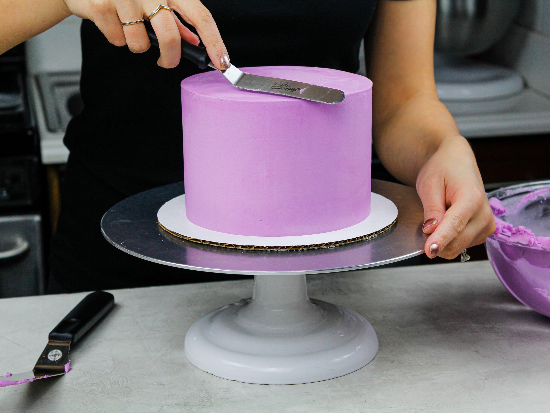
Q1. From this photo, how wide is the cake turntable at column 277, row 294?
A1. 0.272 m

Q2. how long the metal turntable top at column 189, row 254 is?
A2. 0.291 m

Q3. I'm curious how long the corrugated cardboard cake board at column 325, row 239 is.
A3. 0.217 m

